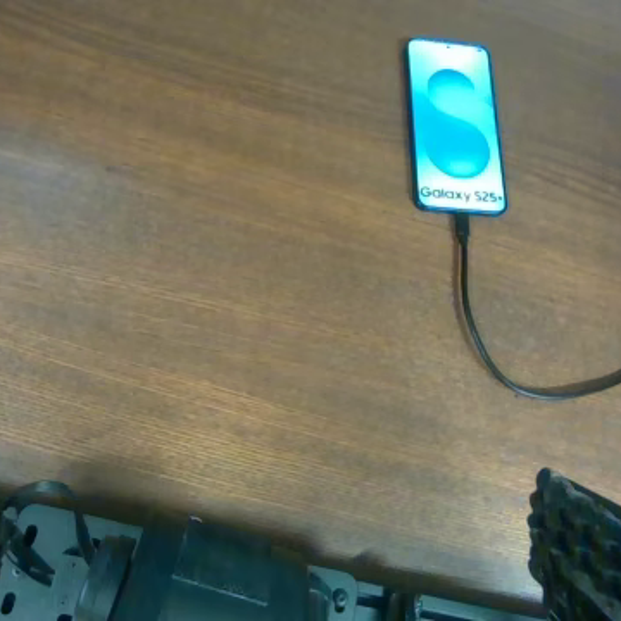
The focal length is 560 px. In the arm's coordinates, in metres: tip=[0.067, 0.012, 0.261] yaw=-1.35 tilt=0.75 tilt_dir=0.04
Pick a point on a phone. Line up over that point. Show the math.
Phone: pixel (452, 104)
Where the gripper would land: (196, 482)
Offset right in the image ≈ 0.194 m
Offset up in the image ≈ 0.300 m
Image right, in the arm's axes = (cos(yaw), sin(yaw)) = (cos(-1.35), sin(-1.35)) = (0.219, -0.976)
Image up, in the arm's axes = (-sin(yaw), cos(yaw)) = (0.976, 0.219)
Move = offset right × image right + offset up × image up = 0.194 × (0.219, -0.976) + 0.300 × (0.976, 0.219) = (0.335, -0.124) m
New position = tip + move = (0.067, 0.012) + (0.335, -0.124) = (0.402, -0.112) m
Length of the move = √(0.335² + (-0.124)²) = 0.357 m
Lined up before the move (within 0.02 m)? 0.357 ≥ 0.02, so no
